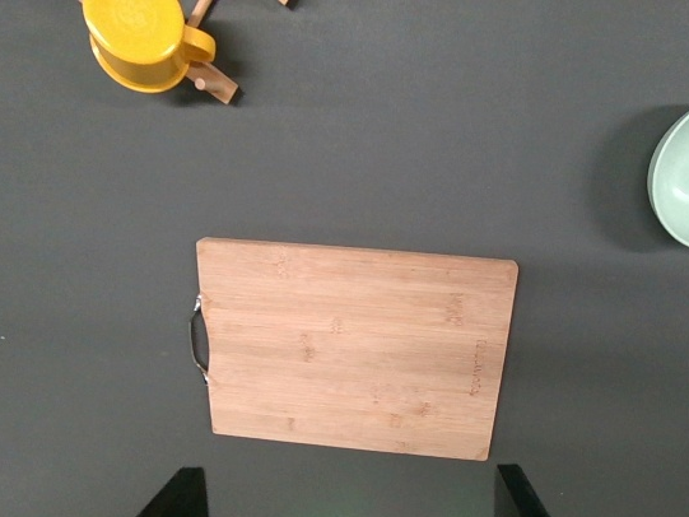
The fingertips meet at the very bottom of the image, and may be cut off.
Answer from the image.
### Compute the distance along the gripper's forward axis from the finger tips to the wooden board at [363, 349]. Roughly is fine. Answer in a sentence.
To be level with the wooden board, the gripper must still advance 37 centimetres.

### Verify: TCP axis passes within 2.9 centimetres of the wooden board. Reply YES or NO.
YES

